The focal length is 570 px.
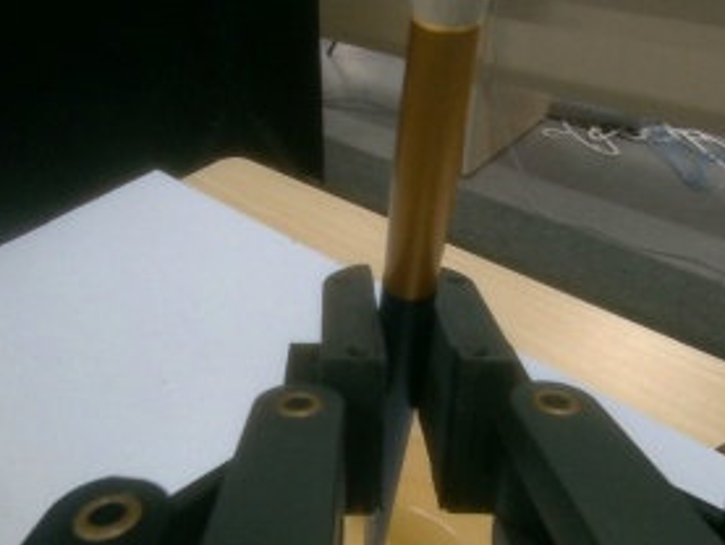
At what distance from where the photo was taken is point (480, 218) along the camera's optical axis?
66.50 inches

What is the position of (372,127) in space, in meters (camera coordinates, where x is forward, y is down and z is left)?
(2.132, -0.543, -0.037)

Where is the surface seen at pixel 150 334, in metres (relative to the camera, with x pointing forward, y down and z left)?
(0.395, 0.043, 0.150)

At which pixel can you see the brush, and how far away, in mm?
[427, 155], 76 mm

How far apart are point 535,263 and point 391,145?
0.73m

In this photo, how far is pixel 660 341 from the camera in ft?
1.37

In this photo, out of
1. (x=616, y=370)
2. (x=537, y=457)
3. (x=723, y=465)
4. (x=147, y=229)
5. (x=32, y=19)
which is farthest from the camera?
(x=32, y=19)

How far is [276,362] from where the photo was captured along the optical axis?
37.5cm

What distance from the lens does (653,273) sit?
150.8cm

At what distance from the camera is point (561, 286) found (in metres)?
1.48

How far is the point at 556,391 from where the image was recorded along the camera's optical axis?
0.234 feet

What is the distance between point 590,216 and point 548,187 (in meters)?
0.18

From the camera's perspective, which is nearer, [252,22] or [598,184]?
[252,22]

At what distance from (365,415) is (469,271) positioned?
1.361ft

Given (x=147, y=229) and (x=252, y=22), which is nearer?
(x=147, y=229)

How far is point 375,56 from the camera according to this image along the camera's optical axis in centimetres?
268.4

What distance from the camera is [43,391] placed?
0.35m

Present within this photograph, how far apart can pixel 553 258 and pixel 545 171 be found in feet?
1.50
